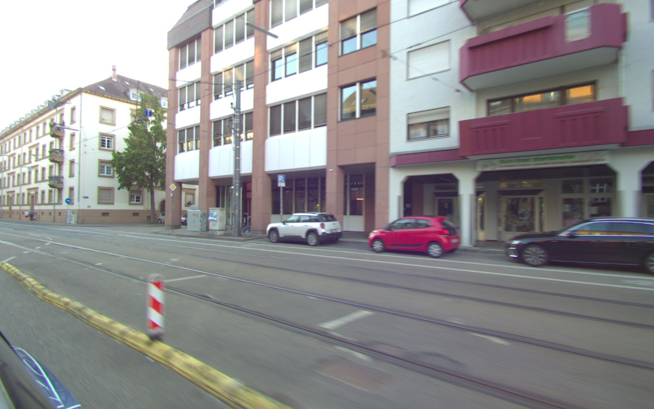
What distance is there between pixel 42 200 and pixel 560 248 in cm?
6142

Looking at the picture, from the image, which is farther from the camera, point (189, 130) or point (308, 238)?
point (189, 130)

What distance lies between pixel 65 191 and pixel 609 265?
5219cm

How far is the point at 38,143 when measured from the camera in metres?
50.6

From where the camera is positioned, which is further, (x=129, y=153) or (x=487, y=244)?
(x=129, y=153)

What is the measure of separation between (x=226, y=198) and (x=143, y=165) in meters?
12.8

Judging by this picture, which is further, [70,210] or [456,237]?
[70,210]

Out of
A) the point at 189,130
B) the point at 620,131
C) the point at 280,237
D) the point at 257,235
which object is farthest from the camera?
the point at 189,130

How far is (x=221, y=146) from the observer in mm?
24712

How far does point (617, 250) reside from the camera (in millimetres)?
9337

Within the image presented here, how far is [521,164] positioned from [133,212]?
147 ft

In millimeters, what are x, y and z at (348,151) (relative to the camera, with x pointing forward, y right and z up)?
(17680, 1100, 2578)

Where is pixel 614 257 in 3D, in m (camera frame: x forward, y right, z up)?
(9.43, 7.65, -1.38)

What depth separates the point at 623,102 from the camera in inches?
398

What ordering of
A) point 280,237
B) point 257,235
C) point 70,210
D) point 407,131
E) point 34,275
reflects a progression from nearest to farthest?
point 34,275 < point 407,131 < point 280,237 < point 257,235 < point 70,210

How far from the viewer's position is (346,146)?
58.4 feet

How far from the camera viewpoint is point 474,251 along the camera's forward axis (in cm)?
1350

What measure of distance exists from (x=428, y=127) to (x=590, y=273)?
8.41 m

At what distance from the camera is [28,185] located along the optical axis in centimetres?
5398

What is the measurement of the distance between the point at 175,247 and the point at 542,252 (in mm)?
13866

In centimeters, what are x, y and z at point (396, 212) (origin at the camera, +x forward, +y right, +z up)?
(1601, 319, -35)

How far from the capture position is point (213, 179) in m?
25.1

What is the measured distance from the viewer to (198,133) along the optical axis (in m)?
26.7
